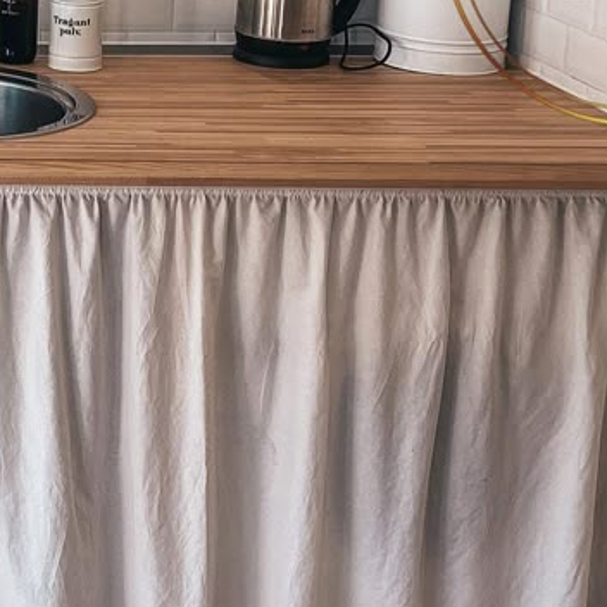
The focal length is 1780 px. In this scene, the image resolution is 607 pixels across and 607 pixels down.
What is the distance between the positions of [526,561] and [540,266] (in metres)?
0.45

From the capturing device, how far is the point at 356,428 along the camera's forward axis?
99.3 inches

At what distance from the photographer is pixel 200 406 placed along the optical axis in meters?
2.45

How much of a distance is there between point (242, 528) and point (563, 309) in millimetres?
555

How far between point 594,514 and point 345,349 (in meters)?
0.45

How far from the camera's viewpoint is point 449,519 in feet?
8.50

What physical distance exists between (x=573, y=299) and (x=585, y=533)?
34cm

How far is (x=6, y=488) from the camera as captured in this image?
247 cm

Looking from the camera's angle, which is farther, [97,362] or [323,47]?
[323,47]

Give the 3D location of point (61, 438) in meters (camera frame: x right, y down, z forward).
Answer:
(-0.33, 0.19, 2.44)

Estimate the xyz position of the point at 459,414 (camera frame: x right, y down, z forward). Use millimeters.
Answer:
(222, 159, 2548)

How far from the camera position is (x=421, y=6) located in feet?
9.89

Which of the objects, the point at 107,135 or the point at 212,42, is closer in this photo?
the point at 107,135

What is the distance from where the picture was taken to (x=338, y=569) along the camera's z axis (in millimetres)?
2603

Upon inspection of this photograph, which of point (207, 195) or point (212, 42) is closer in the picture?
point (207, 195)

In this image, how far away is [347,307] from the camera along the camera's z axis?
2.49 meters

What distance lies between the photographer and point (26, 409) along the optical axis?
2441 millimetres

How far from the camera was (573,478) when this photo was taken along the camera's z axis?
2552 millimetres

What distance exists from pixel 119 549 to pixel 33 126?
72 centimetres

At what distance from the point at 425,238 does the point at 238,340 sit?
29 cm

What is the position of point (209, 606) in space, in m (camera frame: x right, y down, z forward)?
(-0.13, 0.43, 2.53)
